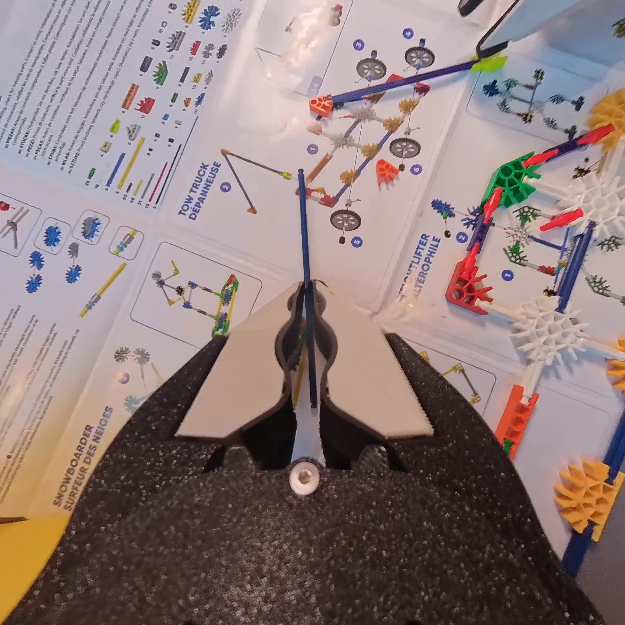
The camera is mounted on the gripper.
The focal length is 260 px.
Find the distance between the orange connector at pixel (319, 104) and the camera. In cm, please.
The range from the camera to the orange connector at pixel (319, 104) is 16.3 cm.
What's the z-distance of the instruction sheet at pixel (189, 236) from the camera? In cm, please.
Measured from the camera, the instruction sheet at pixel (189, 236) is 16.2 cm away.
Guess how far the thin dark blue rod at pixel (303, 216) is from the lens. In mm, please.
From the lens, the thin dark blue rod at pixel (303, 216) is about 157 mm away.
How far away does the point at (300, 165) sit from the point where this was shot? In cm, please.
In this image, the depth of the point at (300, 165) is roughly 16.3 cm.
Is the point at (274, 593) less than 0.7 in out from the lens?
No
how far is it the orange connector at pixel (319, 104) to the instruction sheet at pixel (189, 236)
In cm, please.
The straight-line distance between the orange connector at pixel (319, 104) and the instruction sheet at pixel (189, 236) is 11.5 cm.
